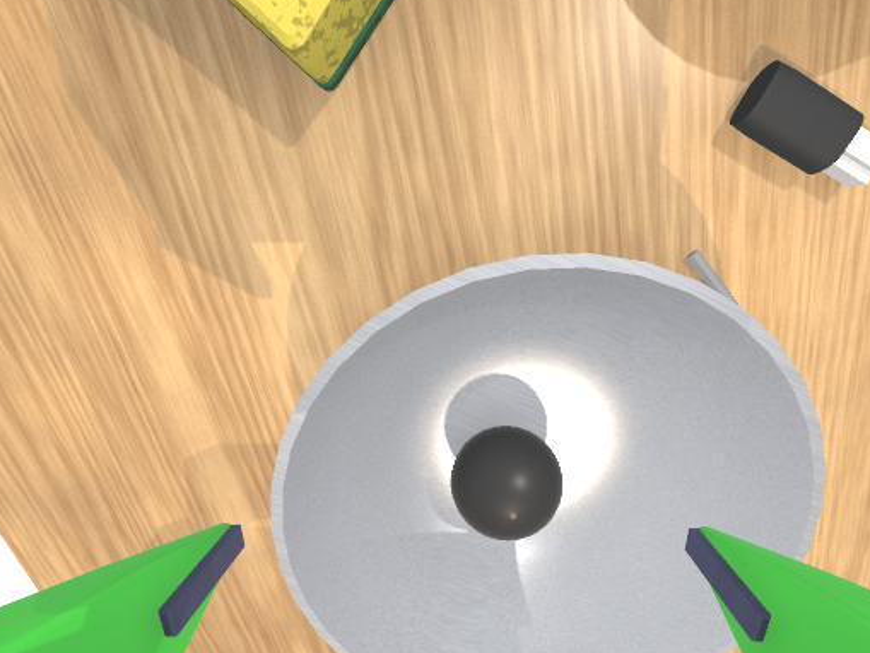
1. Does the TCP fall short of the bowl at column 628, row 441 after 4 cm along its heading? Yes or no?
yes
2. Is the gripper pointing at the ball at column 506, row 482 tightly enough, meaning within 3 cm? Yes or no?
yes
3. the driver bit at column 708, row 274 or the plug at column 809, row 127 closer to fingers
the driver bit
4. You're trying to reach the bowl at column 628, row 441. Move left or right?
right
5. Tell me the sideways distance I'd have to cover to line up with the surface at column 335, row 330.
4.8 cm to the left
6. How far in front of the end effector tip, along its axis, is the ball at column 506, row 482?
~3.4 cm
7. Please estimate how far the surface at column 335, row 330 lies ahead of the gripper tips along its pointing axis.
~7.3 cm
